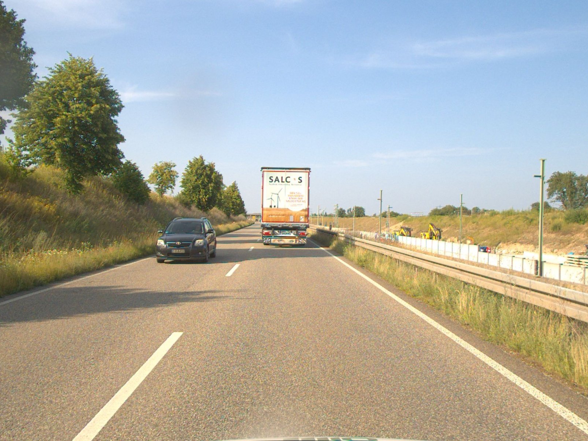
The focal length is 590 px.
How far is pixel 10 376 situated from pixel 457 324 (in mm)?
6014

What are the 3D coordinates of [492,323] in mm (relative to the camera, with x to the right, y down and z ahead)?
(2669, 1316, 7956)

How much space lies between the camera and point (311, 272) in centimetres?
1724

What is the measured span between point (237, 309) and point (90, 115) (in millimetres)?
25361

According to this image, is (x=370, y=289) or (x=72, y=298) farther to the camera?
(x=370, y=289)

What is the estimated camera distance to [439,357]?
266 inches

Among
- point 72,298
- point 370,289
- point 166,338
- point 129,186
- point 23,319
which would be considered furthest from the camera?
point 129,186

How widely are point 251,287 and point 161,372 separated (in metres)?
7.30

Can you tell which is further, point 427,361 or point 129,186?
point 129,186

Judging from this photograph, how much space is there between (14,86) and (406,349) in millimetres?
18886

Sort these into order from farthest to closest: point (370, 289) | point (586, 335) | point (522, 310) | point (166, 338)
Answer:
point (370, 289) > point (522, 310) > point (166, 338) > point (586, 335)

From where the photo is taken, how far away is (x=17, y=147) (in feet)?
88.9

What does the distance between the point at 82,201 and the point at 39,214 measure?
9.80 metres

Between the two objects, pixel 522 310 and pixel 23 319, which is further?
pixel 23 319

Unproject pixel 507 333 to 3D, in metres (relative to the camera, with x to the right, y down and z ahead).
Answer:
(2.69, 1.36, 7.45)

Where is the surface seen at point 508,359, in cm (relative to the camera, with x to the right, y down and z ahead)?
(240, 149, 663)

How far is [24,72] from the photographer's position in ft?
64.9

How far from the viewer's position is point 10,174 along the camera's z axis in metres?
27.2

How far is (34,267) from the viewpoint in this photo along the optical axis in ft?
46.4

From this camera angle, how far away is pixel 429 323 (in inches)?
353

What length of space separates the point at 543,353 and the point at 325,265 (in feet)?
44.0

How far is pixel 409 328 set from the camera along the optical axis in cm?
849

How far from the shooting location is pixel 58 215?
26.9m
